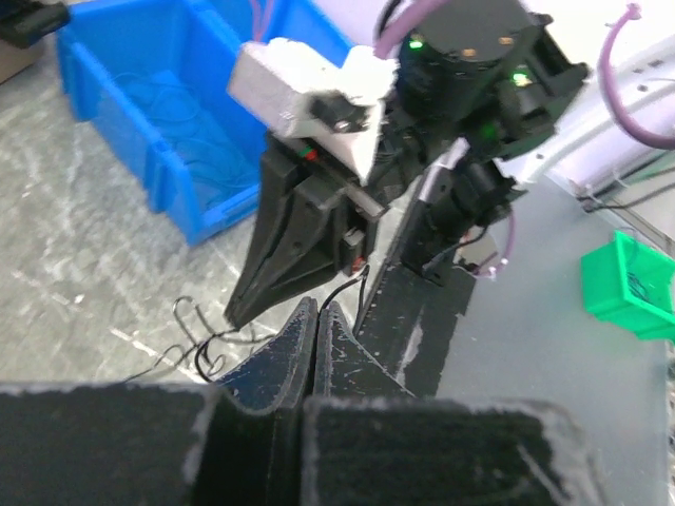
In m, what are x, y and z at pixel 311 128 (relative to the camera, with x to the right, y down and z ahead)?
(-0.011, -0.054, 0.199)

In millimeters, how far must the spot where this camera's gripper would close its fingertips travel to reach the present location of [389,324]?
414

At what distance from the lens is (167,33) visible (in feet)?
1.737

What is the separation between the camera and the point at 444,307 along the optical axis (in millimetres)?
594

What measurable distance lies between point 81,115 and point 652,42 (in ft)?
1.745

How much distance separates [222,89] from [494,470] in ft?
1.849

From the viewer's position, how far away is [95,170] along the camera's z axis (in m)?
0.489

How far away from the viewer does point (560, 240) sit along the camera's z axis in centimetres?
75.4

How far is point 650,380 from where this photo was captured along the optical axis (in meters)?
0.700

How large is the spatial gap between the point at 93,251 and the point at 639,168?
32.07 inches

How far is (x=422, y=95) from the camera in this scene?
0.248 meters

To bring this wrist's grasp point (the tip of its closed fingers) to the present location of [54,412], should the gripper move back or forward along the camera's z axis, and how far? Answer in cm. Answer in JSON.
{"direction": "back", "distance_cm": 11.6}

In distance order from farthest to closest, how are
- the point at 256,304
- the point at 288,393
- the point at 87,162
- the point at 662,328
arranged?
the point at 662,328
the point at 87,162
the point at 256,304
the point at 288,393

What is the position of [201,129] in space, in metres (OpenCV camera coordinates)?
(-0.167, -0.153, 0.562)

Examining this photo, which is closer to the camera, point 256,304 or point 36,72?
point 256,304

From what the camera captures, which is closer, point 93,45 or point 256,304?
point 256,304

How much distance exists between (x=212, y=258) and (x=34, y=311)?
0.171 metres

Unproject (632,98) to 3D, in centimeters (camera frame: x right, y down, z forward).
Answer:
(27.4, -14.4, 41.8)

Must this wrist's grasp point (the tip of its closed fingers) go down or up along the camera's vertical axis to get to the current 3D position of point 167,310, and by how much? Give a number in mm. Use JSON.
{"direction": "down", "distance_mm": 39}

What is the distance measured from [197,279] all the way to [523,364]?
436 mm

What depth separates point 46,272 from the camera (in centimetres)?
42.7

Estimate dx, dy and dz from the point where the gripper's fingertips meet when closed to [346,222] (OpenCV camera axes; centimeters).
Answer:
(1.0, -3.6, 11.7)

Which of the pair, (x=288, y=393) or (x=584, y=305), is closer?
(x=288, y=393)

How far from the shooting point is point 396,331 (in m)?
0.552

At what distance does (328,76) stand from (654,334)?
755 mm

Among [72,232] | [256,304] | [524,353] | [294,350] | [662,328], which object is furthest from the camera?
[662,328]

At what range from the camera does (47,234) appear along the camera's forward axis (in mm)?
441
